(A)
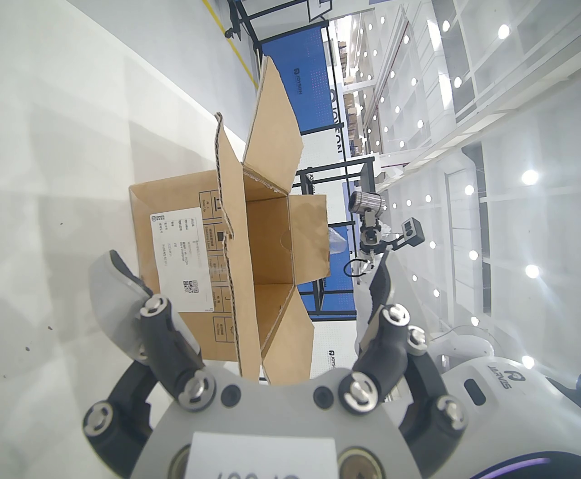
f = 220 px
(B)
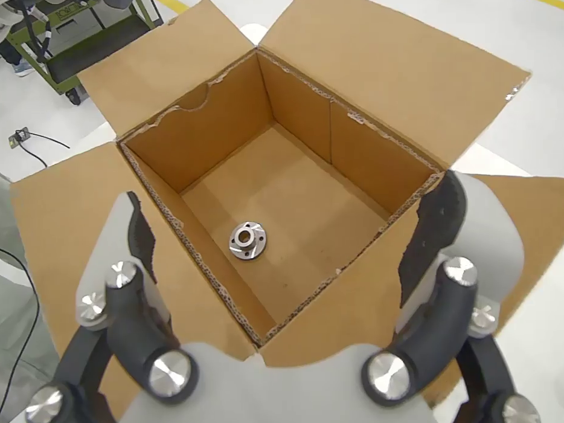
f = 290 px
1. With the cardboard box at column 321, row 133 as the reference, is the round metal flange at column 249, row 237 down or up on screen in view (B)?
down
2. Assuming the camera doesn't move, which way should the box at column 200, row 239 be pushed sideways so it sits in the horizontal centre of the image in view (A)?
right
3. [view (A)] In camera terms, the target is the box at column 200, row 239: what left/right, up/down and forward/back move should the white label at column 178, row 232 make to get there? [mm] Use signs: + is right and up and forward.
[29, -10, -5]
